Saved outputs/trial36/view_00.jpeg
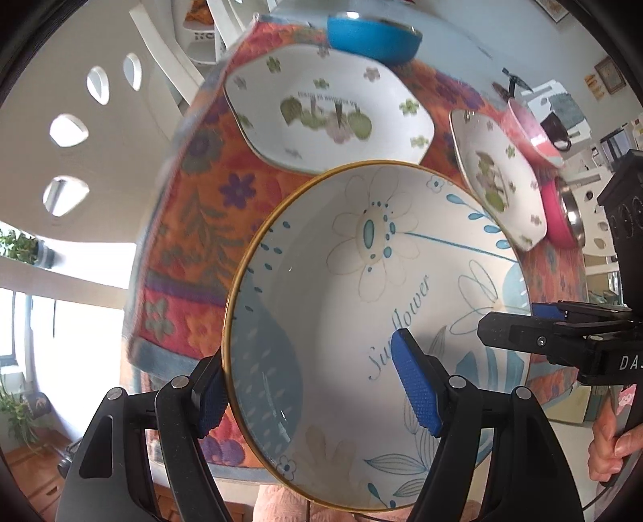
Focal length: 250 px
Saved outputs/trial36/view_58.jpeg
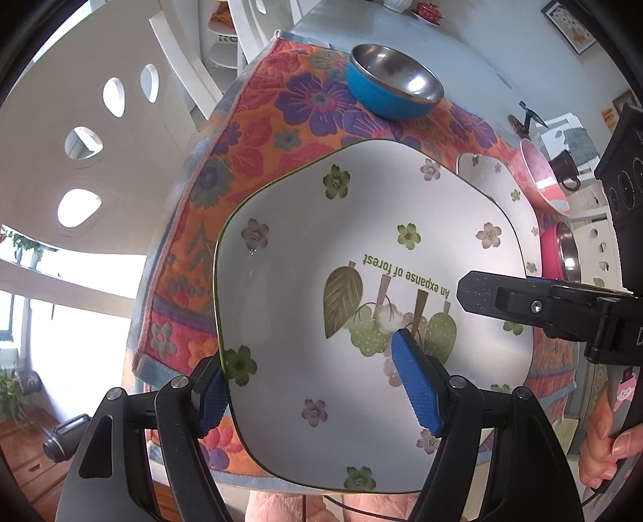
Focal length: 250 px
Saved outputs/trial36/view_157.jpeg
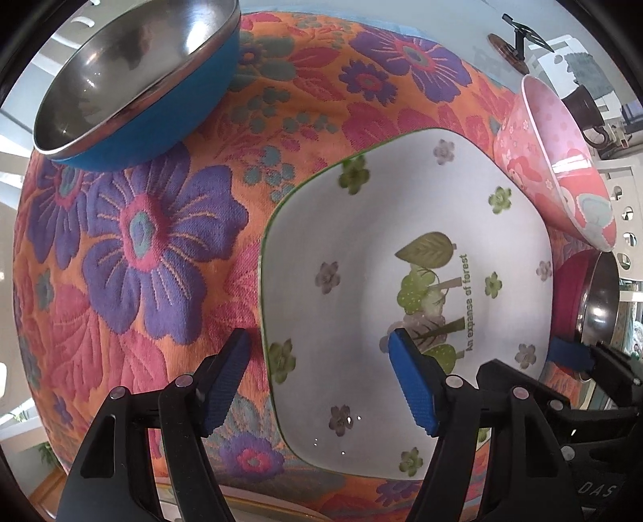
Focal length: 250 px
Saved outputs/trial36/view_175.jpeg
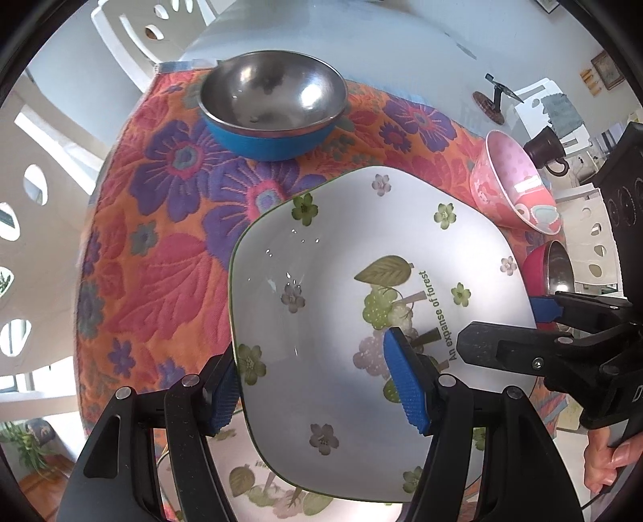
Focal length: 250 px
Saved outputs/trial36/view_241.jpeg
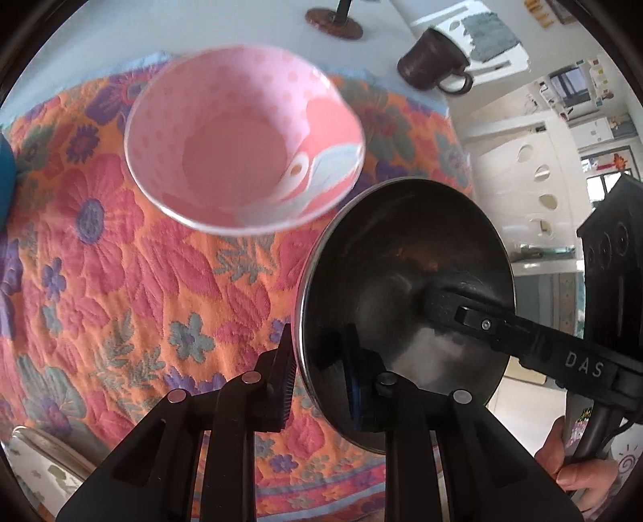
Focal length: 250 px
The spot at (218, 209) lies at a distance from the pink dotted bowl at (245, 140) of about 62 millimetres.
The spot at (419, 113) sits 248 millimetres from the camera.
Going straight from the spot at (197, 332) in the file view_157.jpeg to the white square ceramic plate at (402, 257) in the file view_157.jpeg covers 116 millimetres.
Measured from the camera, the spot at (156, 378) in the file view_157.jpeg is 108 millimetres away.
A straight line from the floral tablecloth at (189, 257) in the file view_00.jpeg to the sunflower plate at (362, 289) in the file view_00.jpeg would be 127 millimetres long.
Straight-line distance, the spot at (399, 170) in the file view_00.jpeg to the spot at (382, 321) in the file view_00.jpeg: 89 millimetres.
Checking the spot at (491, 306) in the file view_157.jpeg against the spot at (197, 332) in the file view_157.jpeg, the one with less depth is the spot at (197, 332) in the file view_157.jpeg.
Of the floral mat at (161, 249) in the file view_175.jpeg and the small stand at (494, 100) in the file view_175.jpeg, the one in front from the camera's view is the floral mat.
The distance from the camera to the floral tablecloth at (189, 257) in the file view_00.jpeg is 168 millimetres.
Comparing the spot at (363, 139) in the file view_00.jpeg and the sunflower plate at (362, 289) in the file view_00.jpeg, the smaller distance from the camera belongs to the sunflower plate at (362, 289) in the file view_00.jpeg.
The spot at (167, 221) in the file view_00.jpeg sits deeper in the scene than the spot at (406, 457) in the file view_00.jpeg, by 56 millimetres.
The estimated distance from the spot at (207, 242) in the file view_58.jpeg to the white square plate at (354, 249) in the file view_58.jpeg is 119 millimetres.
